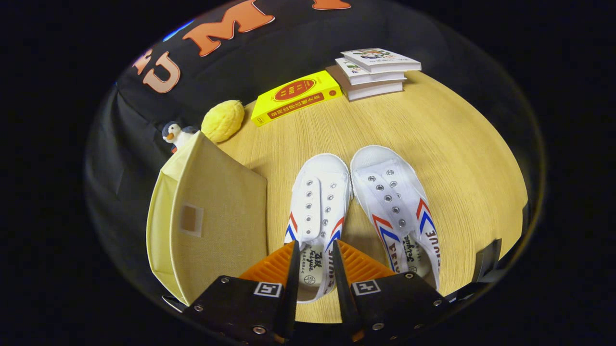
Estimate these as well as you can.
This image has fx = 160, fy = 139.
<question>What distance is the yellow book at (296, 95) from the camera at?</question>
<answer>0.382 meters.</answer>
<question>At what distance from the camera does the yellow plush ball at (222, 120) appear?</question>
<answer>0.404 meters.</answer>
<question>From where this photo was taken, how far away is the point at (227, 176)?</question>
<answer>0.211 meters.</answer>
